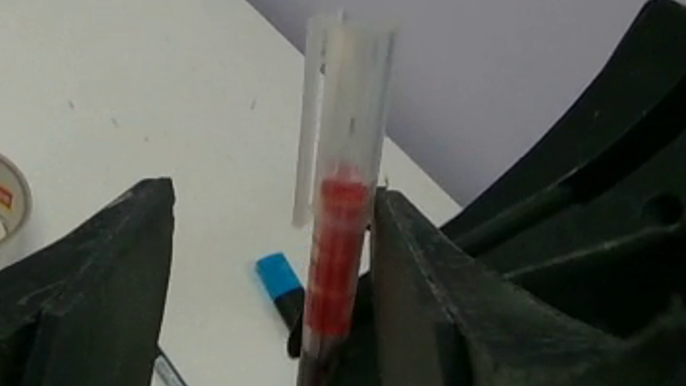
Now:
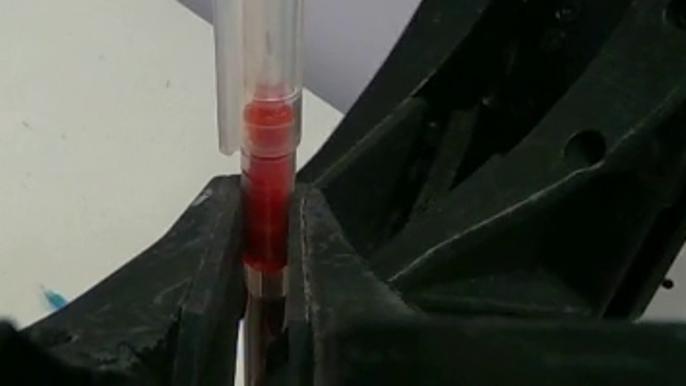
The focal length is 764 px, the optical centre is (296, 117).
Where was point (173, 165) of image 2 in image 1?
[246, 187]
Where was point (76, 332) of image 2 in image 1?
on the gripper
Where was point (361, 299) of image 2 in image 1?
on the gripper
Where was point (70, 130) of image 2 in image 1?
[154, 134]
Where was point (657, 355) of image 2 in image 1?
on the gripper
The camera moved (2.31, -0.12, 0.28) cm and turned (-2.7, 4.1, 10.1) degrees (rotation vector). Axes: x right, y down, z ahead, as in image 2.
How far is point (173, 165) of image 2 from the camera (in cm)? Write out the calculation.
Same point in image 1: (246, 187)
Lens distortion: small
With the camera's turn undone = (246, 187) rotated by (2.7, -4.1, -10.1) degrees = (201, 164)
Disparity in x = 201 − 173 = 28 px
Pixels from centre = 201 − 296 = -95 px
Depth = (focal length × move right − pixels from centre × move ahead) / disparity = (764 × 2.31 − (-95) × 0.28) / 28 = (1764.84 − (-26.6)) / 28 = 1791.44 / 28 = 64.0 cm
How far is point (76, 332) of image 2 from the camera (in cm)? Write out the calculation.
Same point in image 1: it moves with the camera, so can't triangulate
Depth ≈ 7.6 cm
